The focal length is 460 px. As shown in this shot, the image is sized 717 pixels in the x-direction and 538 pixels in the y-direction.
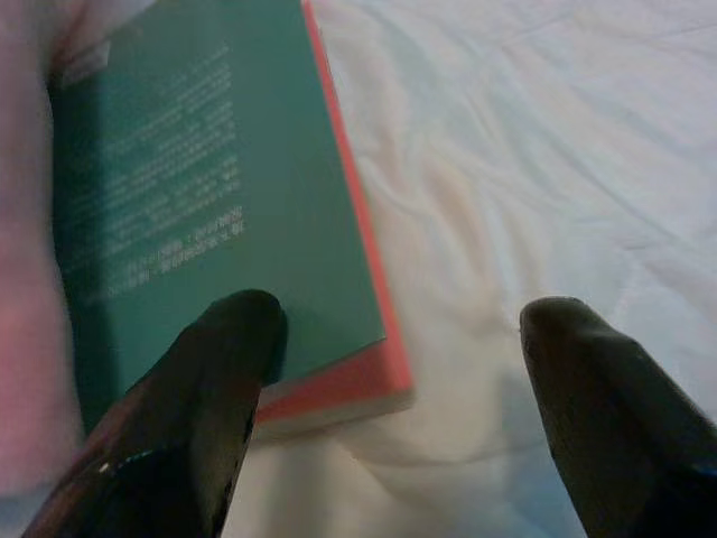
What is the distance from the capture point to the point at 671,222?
161 millimetres

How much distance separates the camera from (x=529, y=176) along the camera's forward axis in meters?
0.176

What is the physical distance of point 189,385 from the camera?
0.065 m

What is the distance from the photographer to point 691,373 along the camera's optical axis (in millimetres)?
146

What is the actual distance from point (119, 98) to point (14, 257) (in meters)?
0.097

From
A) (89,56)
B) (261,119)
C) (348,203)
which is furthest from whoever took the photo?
(89,56)

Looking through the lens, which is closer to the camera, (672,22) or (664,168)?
(664,168)

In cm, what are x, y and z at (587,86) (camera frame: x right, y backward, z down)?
(9.6, -19.4, -7.9)

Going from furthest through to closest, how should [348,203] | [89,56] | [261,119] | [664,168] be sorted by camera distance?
1. [89,56]
2. [664,168]
3. [261,119]
4. [348,203]

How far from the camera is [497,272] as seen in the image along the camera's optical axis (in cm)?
15.9

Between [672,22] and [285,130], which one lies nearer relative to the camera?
[285,130]

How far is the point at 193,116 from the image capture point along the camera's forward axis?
15.8 centimetres

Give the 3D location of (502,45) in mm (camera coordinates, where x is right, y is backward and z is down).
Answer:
(66, -216, -108)

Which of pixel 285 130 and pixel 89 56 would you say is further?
pixel 89 56

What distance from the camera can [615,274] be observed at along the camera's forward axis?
0.155m

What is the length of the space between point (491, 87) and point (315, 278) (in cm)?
14.1

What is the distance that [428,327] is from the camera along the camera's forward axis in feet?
0.506

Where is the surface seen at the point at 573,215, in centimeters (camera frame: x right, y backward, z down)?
(7.6, -16.5, -2.0)

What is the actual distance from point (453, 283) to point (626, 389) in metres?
0.097

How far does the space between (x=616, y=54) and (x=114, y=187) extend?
21.4 cm

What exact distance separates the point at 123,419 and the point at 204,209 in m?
0.085

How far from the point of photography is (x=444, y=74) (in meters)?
0.212

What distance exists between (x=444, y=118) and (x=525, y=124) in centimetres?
3.4
